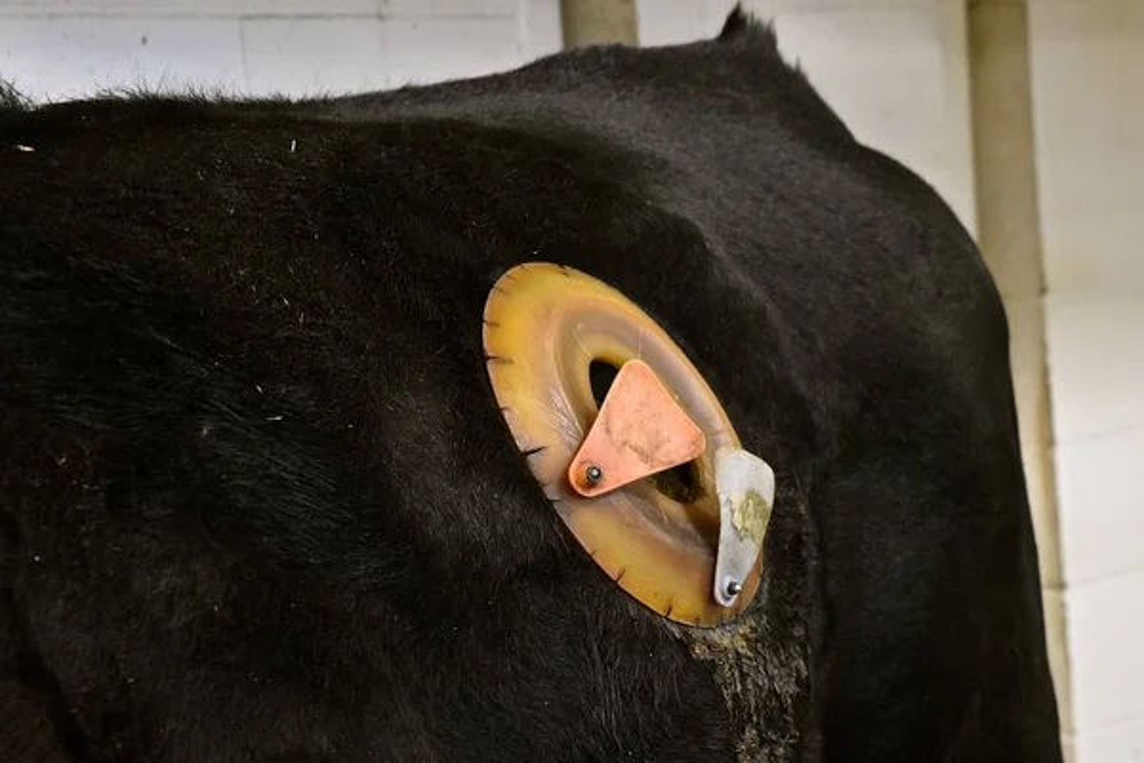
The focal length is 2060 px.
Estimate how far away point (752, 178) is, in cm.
120.6
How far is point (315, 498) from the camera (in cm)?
89.2
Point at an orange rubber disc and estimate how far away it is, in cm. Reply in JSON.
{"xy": [565, 412], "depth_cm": 97.3}
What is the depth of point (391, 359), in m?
0.936
